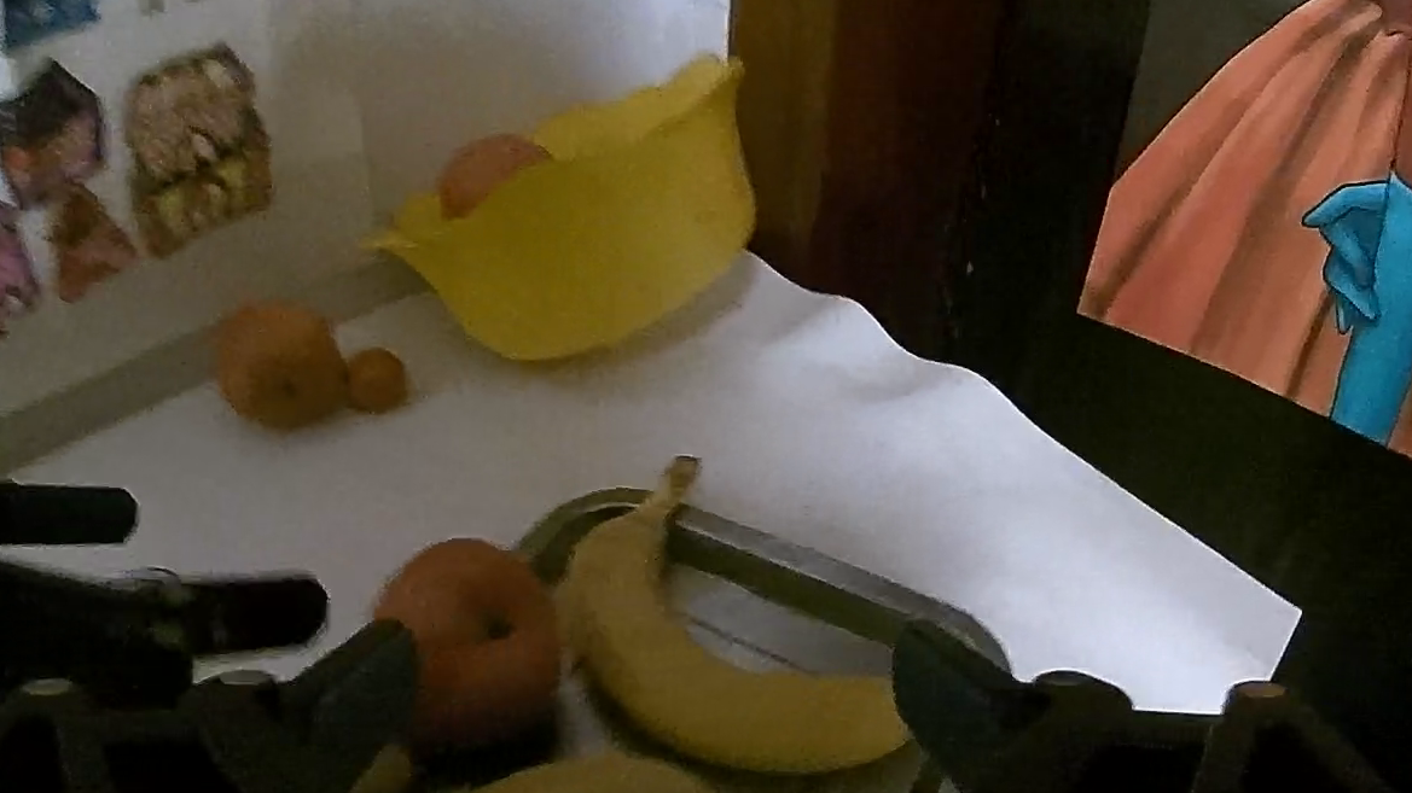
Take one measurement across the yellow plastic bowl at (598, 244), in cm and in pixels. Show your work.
Actual span ≈ 16.5 cm
Edges: (445, 305), (742, 149)
Span in pixels = sqrt((742 - 445)^2 + (305 - 149)^2) = 335 px
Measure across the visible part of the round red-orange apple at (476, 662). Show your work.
Actual span ≈ 6.9 cm
Edges: (448, 541), (496, 745)
Span in pixels = sqrt((496 - 448)^2 + (745 - 541)^2) = 210 px
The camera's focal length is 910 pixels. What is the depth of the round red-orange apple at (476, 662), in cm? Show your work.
Depth = focal length * actual span / span in pixels = 910 * 6.9 / 210 = 29.9 cm
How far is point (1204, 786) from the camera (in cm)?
6.5
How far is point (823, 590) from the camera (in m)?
0.34
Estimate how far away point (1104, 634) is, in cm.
31.9
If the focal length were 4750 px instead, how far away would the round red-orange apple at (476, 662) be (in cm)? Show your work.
Depth = focal length * actual span / span in pixels = 4750 * 6.9 / 210 = 156.1 cm
